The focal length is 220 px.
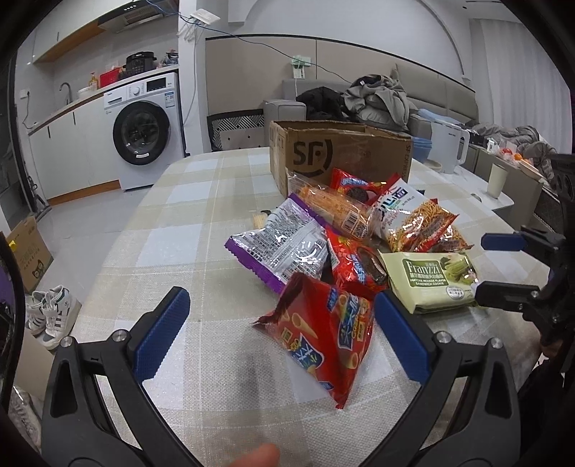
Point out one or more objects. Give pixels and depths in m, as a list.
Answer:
- red cone-crisp bag (323, 334): 0.132 m
- table (173, 252): 0.306 m
- white kettle (447, 151): 0.940 m
- white washing machine (144, 133): 1.619 m
- sofa (424, 104): 2.434 m
- purple bag (284, 241): 0.232 m

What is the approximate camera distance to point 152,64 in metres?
1.463

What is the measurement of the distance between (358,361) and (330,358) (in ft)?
0.115

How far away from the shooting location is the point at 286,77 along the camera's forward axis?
2.096 meters

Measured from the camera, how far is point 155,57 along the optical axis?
148.3 centimetres

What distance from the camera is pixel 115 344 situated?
56 millimetres

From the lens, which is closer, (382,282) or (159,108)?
(382,282)

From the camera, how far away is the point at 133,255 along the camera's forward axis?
0.288 meters

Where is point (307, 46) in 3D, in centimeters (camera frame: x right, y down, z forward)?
(29.7, -207.4, 190.5)

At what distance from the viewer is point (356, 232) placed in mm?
277

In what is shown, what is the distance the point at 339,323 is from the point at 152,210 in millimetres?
426

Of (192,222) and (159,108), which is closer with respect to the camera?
(192,222)

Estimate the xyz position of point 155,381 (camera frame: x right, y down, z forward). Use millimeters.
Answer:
(-115, 140, 140)

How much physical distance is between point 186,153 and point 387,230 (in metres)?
2.014

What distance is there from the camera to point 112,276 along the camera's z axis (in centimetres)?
24.3

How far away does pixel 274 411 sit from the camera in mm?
132

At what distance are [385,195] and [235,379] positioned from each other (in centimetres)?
30.3

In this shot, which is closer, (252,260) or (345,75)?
(252,260)
